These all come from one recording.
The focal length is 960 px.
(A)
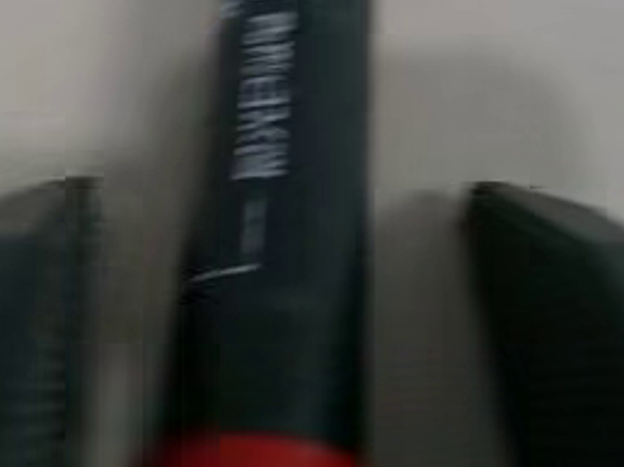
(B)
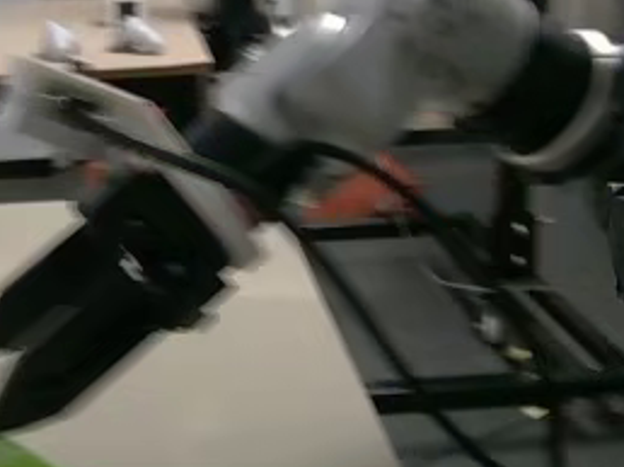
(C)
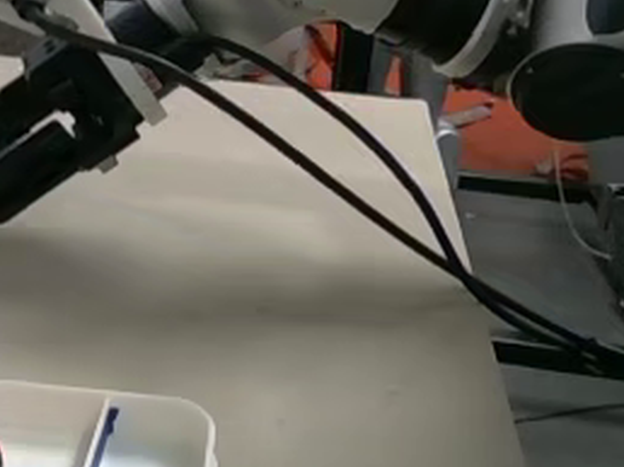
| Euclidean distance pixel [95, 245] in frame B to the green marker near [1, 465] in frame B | 0.104 m. |
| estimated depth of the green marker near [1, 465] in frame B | 0.376 m. |
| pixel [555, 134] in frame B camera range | 0.405 m. |
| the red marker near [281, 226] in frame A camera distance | 0.088 m. |
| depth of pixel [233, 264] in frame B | 0.350 m. |
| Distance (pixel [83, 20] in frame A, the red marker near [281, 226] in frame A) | 0.045 m. |
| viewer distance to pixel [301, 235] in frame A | 0.088 m. |
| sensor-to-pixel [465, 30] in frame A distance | 0.115 m. |
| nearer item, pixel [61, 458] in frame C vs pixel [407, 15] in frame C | Pixel [61, 458] in frame C. |
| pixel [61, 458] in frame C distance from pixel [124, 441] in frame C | 0.024 m. |
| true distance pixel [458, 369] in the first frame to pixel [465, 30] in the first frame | 0.042 m. |
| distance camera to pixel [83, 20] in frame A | 0.115 m. |
